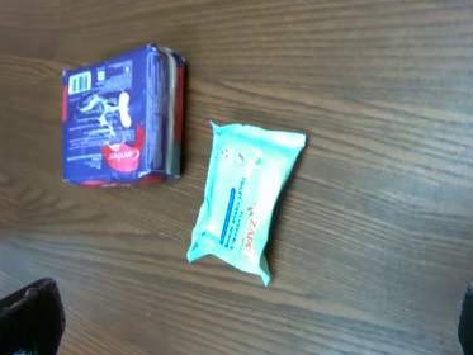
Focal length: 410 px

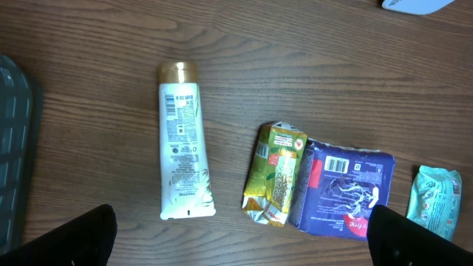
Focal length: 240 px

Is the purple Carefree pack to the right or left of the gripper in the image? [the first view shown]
left

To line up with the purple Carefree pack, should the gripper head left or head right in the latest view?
right

